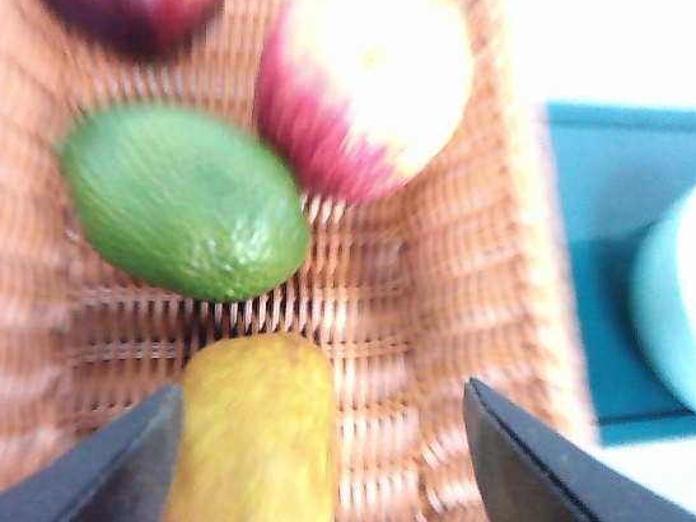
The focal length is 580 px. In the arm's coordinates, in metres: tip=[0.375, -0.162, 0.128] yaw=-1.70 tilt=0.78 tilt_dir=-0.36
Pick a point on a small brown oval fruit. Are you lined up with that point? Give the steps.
Small brown oval fruit: at (252, 443)
Where the gripper would land if lowered vertically: (290, 426)
Gap right in the picture ≈ -0.011 m
Gap up in the picture ≈ -0.004 m
Picture right, in the arm's axes = (cos(yaw), sin(yaw)) = (cos(-1.70), sin(-1.70)) = (-0.129, -0.992)
Picture up, in the arm's axes = (-sin(yaw), cos(yaw)) = (0.992, -0.129)
Move = gap right * picture right + gap up * picture up = -0.011 * (-0.129, -0.992) + (-0.004) * (0.992, -0.129) = (-0.003, 0.011) m
New position = tip + move = (0.375, -0.162) + (-0.003, 0.011) = (0.372, -0.151) m
Length of the move = sqrt((-0.003)^2 + 0.011^2) = 0.011 m
Lined up (within 0.02 m)? 0.011 < 0.02, so yes
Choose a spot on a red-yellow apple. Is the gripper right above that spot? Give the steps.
Red-yellow apple: at (368, 75)
Where the gripper would land if lowered vertically: (290, 426)
Gap right in the picture ≈ 0.016 m
Gap up in the picture ≈ 0.101 m
Picture right, in the arm's axes = (cos(yaw), sin(yaw)) = (cos(-1.70), sin(-1.70)) = (-0.129, -0.992)
Picture up, in the arm's axes = (-sin(yaw), cos(yaw)) = (0.992, -0.129)
Move = gap right * picture right + gap up * picture up = 0.016 * (-0.129, -0.992) + 0.101 * (0.992, -0.129) = (0.098, -0.029) m
New position = tip + move = (0.375, -0.162) + (0.098, -0.029) = (0.473, -0.191) m
Length of the move = sqrt(0.098^2 + (-0.029)^2) = 0.102 m
Lined up (within 0.02 m)? 0.102 >= 0.02, so no
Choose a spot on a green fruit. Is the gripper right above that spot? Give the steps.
Green fruit: at (183, 201)
Where the gripper would land if lowered vertically: (290, 426)
Gap right in the picture ≈ -0.036 m
Gap up in the picture ≈ 0.065 m
Picture right, in the arm's axes = (cos(yaw), sin(yaw)) = (cos(-1.70), sin(-1.70)) = (-0.129, -0.992)
Picture up, in the arm's axes = (-sin(yaw), cos(yaw)) = (0.992, -0.129)
Move = gap right * picture right + gap up * picture up = -0.036 * (-0.129, -0.992) + 0.065 * (0.992, -0.129) = (0.069, 0.027) m
New position = tip + move = (0.375, -0.162) + (0.069, 0.027) = (0.444, -0.135) m
Length of the move = sqrt(0.069^2 + 0.027^2) = 0.074 m
Lined up (within 0.02 m)? 0.074 >= 0.02, so no
